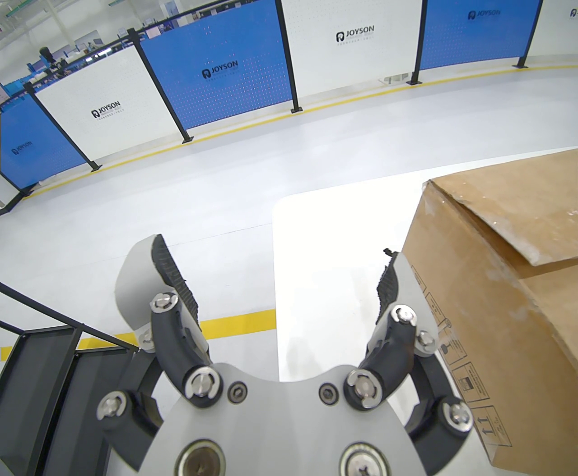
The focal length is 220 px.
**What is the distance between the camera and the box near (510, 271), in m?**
It's roughly 0.14 metres from the lens.

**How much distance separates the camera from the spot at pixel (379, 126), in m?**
2.02 metres or so.

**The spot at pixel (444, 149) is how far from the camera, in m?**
Depth: 1.64 metres.

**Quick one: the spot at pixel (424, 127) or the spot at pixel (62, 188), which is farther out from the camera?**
It would be the spot at pixel (62, 188).

